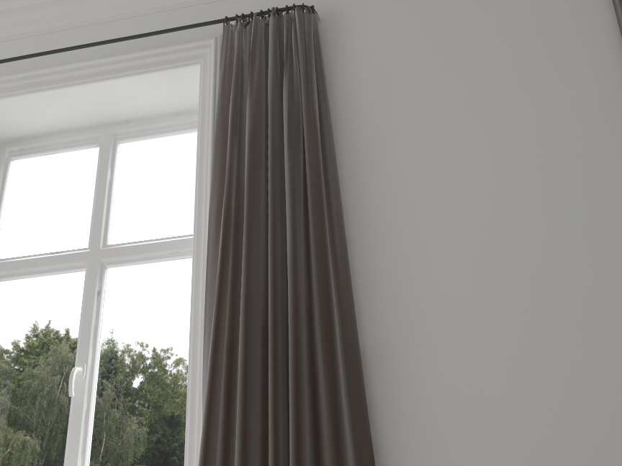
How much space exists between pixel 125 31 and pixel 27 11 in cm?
49

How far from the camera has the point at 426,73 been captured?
90.3 inches

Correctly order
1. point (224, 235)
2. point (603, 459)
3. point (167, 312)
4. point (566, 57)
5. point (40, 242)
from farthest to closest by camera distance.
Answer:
point (40, 242) > point (167, 312) > point (566, 57) > point (224, 235) > point (603, 459)

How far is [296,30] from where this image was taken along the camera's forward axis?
2.39 metres

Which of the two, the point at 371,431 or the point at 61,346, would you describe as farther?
the point at 61,346

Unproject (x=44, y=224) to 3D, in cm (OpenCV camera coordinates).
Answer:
(-117, -4, 284)

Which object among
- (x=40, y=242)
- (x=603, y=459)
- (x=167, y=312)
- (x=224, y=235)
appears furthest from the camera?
(x=40, y=242)

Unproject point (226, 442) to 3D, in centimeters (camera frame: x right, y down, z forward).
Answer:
(-24, 60, 185)

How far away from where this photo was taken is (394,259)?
2.04 m

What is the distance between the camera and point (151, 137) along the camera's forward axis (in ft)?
9.52

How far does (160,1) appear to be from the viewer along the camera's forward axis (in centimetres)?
270

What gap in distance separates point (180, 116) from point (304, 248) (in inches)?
46.1

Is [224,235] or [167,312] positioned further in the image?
[167,312]

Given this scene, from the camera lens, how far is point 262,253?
2.03 meters

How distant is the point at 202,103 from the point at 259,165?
1.66 feet

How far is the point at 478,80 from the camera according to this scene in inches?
88.0

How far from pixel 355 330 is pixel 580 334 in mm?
652

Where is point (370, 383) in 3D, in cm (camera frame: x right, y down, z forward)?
(18, 45, 190)

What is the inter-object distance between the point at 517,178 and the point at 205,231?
1068 mm

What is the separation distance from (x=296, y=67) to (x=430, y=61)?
488 millimetres

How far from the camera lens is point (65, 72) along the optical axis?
106 inches

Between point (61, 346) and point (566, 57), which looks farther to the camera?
point (61, 346)

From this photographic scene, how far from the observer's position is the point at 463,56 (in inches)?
90.1
